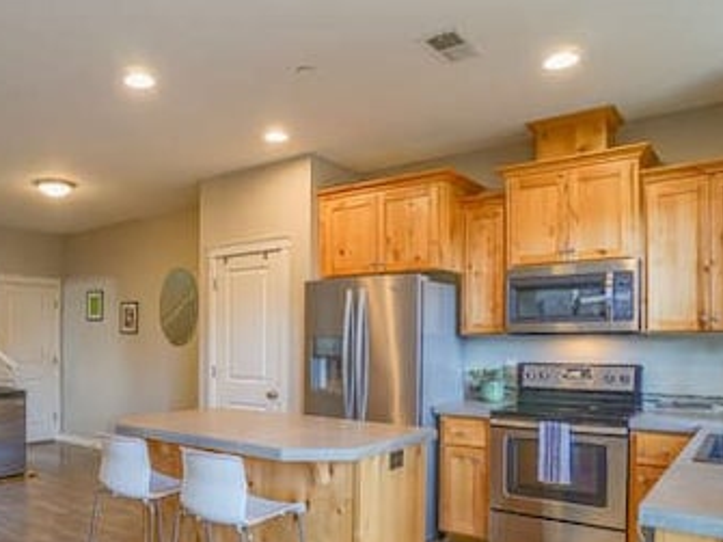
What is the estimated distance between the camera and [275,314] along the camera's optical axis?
4701 millimetres

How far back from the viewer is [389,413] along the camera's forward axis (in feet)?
12.9

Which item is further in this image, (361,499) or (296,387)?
(296,387)

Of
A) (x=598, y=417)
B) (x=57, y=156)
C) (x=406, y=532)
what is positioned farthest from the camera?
(x=57, y=156)

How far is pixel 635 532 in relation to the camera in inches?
136

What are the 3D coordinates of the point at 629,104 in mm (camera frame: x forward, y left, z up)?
(4062, -1485, 921)

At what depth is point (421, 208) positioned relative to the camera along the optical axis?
4.30m

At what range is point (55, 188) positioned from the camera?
4.98m

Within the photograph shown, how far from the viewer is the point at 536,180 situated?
414 cm

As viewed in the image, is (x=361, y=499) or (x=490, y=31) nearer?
(x=361, y=499)

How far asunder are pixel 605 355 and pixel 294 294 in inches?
82.9

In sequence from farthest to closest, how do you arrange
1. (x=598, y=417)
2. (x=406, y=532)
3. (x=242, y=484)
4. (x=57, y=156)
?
(x=57, y=156), (x=598, y=417), (x=406, y=532), (x=242, y=484)

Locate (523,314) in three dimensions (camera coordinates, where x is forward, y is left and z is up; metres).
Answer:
(4.11, -0.97, -0.30)

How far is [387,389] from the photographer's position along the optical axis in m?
3.95

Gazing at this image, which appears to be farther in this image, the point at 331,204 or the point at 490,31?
the point at 331,204

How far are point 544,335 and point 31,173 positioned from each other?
414 centimetres

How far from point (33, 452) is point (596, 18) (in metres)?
6.66

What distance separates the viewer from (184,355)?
642cm

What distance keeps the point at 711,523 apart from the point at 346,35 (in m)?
2.33

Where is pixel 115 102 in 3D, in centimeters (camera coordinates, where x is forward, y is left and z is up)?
(348, 143, 96)

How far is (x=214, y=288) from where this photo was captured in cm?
501

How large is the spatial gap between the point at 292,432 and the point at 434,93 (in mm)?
2094

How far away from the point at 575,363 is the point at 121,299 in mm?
5157
